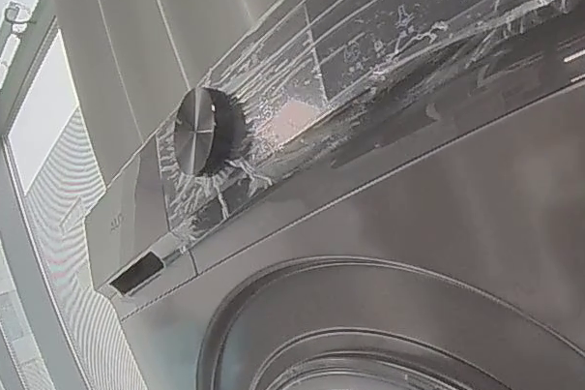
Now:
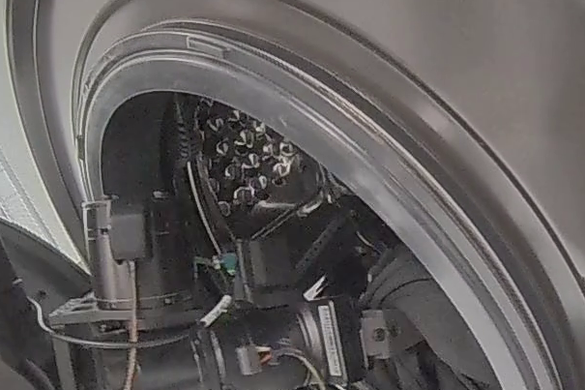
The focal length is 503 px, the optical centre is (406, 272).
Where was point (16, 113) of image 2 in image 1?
[188, 365]
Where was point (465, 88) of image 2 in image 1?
out of view
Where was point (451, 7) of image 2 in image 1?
out of view
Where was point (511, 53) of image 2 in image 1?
out of view
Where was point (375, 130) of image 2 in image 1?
out of view
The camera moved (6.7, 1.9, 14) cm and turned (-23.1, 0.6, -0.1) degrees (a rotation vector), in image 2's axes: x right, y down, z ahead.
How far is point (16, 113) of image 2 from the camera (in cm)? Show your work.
Same point in image 1: (188, 365)
Lens distortion: too large to triangulate
Estimated depth ≈ 28.2 cm
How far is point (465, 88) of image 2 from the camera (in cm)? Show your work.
Same point in image 1: out of view, so can't triangulate
Estimated depth ≈ 11.2 cm
